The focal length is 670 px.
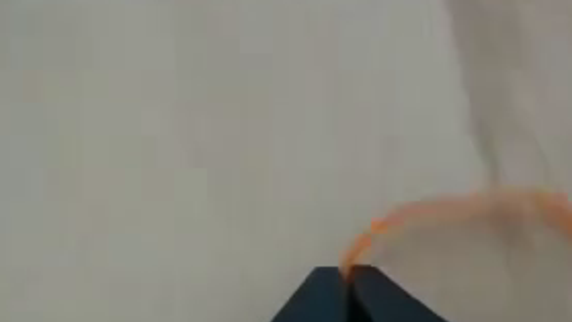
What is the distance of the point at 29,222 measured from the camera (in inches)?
5.16

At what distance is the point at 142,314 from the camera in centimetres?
12.3

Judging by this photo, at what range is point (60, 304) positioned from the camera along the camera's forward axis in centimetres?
12.5

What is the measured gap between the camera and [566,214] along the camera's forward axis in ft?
0.40

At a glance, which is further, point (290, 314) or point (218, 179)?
point (218, 179)

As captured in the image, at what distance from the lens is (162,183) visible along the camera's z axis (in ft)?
0.43

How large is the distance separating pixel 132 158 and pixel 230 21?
1.41 inches

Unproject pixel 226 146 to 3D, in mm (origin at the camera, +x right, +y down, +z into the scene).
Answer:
(-12, -3, 133)

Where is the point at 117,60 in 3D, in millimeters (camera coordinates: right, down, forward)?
(-36, -21, 141)

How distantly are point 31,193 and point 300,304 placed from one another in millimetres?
70

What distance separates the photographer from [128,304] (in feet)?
0.41

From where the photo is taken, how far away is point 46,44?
0.472 ft

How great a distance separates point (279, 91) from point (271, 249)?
32mm

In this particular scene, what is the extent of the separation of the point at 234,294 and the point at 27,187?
48 mm

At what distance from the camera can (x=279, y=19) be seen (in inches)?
5.55

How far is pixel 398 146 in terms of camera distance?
13.0 centimetres

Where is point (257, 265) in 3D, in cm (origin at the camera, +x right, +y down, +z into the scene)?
(-0.5, 2.0, 12.4)

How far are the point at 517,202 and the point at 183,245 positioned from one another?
0.209ft

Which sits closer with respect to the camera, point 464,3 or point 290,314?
point 290,314

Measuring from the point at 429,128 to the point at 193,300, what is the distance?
5.6 cm
